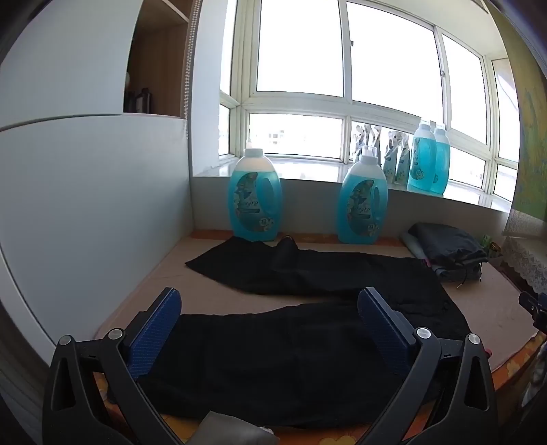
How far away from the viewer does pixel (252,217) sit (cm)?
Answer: It's roughly 64.5 centimeters from the lens.
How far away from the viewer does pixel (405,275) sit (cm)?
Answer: It's roughly 45.2 centimeters from the lens.
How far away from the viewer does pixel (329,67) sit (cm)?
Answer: It's roughly 115.4 centimeters from the lens.
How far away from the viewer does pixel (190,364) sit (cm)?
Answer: It's roughly 25.1 centimeters from the lens.
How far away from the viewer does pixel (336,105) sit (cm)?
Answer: It's roughly 124.5 centimeters from the lens.
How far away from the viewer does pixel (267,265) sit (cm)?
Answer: It's roughly 48.3 centimeters from the lens.
